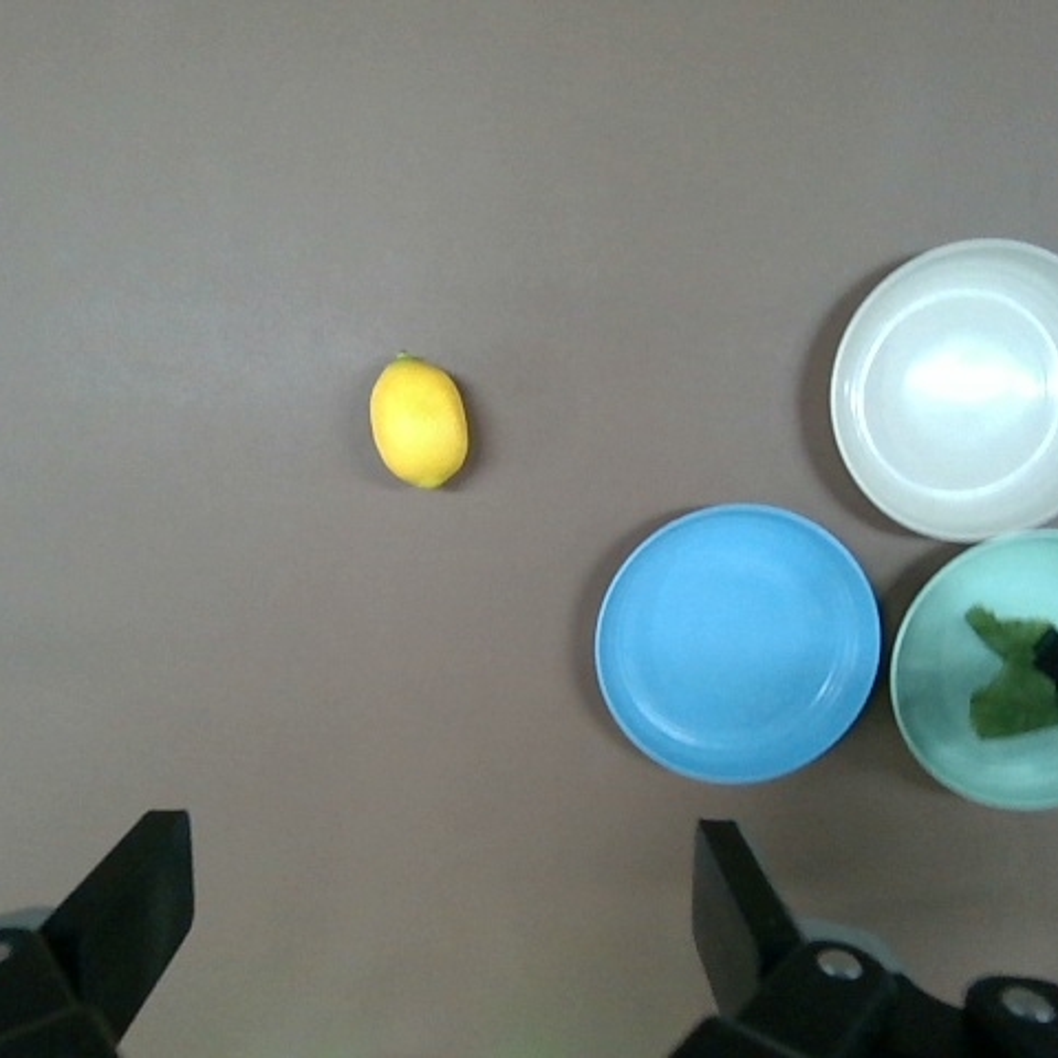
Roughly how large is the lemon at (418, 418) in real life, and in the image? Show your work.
Actual size ≈ 8.7 cm
Edges: (411, 356), (427, 488)
Size in pixels = √((427 - 411)² + (488 - 356)²) = 133 px
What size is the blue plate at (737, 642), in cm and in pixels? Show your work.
Actual size ≈ 19.8 cm
Edges: (594, 644), (880, 644)
Size in pixels = 880 - 594 = 286 px
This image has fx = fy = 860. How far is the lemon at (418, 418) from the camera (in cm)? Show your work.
Distance = focal length · actual size / size in pixels = 860 · 8.7 / 133 = 56.3 cm
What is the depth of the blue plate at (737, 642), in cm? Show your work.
Distance = focal length · actual size / size in pixels = 860 · 19.8 / 286 = 59.5 cm
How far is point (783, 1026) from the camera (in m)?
0.090
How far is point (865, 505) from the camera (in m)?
0.602
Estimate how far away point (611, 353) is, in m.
0.597
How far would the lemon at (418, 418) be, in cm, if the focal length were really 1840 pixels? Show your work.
Distance = focal length · actual size / size in pixels = 1840 · 8.7 / 133 = 120.4 cm
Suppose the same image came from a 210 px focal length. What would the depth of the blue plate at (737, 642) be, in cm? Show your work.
Distance = focal length · actual size / size in pixels = 210 · 19.8 / 286 = 14.5 cm
